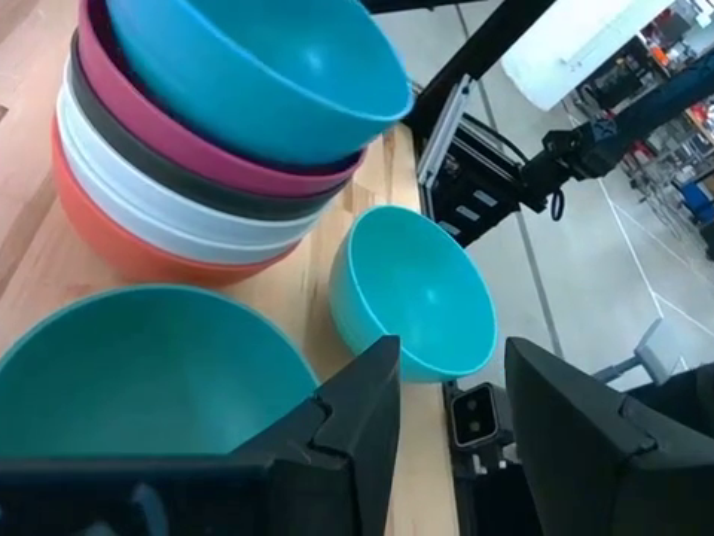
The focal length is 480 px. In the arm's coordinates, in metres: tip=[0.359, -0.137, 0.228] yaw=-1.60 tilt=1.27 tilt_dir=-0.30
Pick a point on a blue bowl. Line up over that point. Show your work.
Blue bowl: pixel (250, 61)
Spot straight below the gripper: below the image
Gap right in the image ≈ -0.068 m
Gap up in the image ≈ 0.108 m
Image right, in the arm's axes = (cos(yaw), sin(yaw)) = (cos(-1.60), sin(-1.60)) = (-0.029, -1.000)
Image up, in the arm's axes = (-sin(yaw), cos(yaw)) = (1.000, -0.029)
Move = gap right * image right + gap up * image up = -0.068 * (-0.029, -1.000) + 0.108 * (1.000, -0.029) = (0.110, 0.065) m
Target = tip + move = (0.359, -0.137) + (0.110, 0.065) = (0.469, -0.072) m
Distance to move = sqrt(0.110^2 + 0.065^2) = 0.128 m
Lined up already (within 0.02 m)? 0.128 >= 0.02, so no
